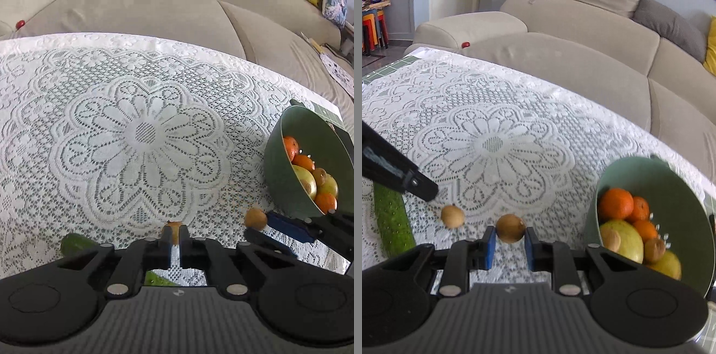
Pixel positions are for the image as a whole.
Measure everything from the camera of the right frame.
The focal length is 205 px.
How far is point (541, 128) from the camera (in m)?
0.361
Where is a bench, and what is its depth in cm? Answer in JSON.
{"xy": [568, 68], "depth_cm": 58.2}
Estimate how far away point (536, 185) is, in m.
0.283
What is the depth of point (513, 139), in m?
0.334
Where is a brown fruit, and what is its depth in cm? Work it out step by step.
Position in the image: (510, 227)
Opposite edges: (504, 215), (517, 241)
Size in the image = √((517 - 504)² + (241 - 215)²) = 29 px
Real size ≈ 2.1 cm
Depth = focal length · real size / size in the image = 205 · 2.1 / 29 = 14.8 cm
